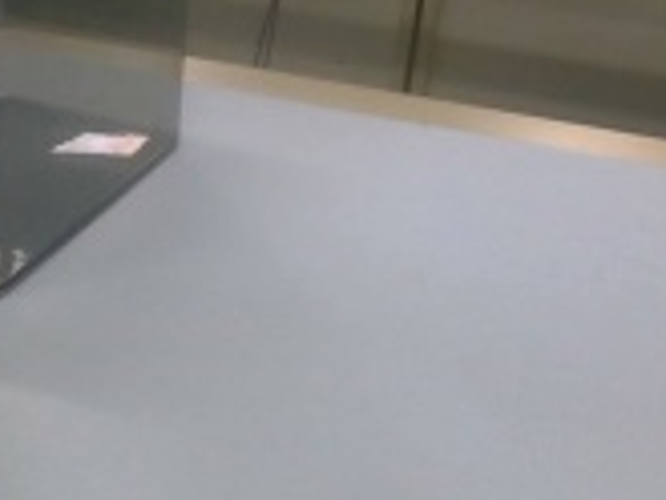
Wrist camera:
- How far is pixel (522, 147) from me, looking through this camera?
(a) 5.9 inches
(b) 16.6 inches
(c) 8.4 inches
(d) 11.8 inches
- b
- How far is pixel (409, 296) from me, looking through this camera?
(a) 37.9 inches
(b) 21.0 inches
(c) 11.6 inches
- c
- How far is pixel (587, 215) from me, looking through this camera?
(a) 14.2 inches
(b) 26.0 inches
(c) 47.6 inches
(d) 87.0 inches
- a
- How far is pixel (268, 110) from me, looking through this camera?
(a) 8.6 inches
(b) 16.8 inches
- b
- How far is pixel (389, 70) from me, looking through this camera?
(a) 19.8 inches
(b) 61.9 inches
(c) 35.0 inches
- b
- How far is pixel (623, 239) from me, looking through this camera?
(a) 6.7 inches
(b) 13.6 inches
(c) 9.5 inches
(d) 4.7 inches
- b
